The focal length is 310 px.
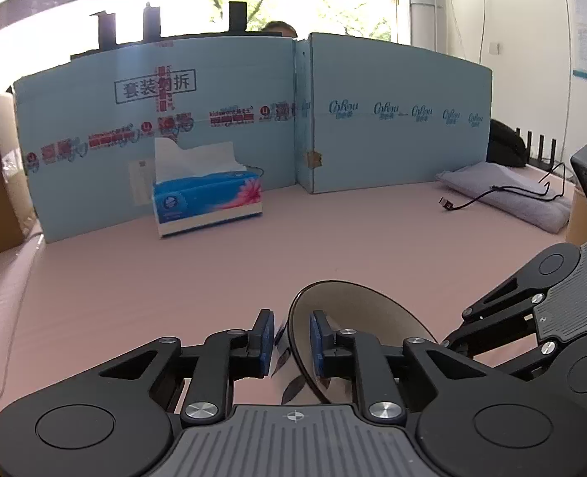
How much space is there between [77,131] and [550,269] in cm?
57.3

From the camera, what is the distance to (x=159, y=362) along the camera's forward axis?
0.256 feet

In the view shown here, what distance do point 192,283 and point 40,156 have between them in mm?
342

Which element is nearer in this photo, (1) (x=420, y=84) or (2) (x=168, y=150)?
(2) (x=168, y=150)

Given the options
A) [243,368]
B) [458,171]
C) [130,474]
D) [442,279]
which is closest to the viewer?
[130,474]

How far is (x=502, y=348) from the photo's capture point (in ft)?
0.720

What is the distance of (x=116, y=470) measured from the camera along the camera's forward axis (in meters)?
0.036

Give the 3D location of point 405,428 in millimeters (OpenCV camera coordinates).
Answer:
(23, 39, 53)

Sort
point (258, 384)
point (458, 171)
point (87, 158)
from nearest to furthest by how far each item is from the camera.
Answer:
1. point (258, 384)
2. point (87, 158)
3. point (458, 171)

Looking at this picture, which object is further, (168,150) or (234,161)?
(234,161)

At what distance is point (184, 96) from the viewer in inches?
17.41

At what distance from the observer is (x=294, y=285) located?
1.040ft

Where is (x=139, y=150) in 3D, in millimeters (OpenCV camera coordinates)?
(-247, -142, 443)

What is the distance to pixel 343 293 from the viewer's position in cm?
19.1

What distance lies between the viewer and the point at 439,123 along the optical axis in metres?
0.572

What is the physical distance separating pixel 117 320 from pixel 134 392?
25.0 centimetres

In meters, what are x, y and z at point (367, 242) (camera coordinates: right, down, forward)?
(0.096, 0.004, 0.398)

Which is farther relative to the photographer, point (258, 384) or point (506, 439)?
point (258, 384)

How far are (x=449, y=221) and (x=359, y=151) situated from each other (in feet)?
0.669

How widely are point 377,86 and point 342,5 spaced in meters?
3.942

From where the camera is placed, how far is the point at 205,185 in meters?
0.416

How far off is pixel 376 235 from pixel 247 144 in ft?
0.900

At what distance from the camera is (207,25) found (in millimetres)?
2802
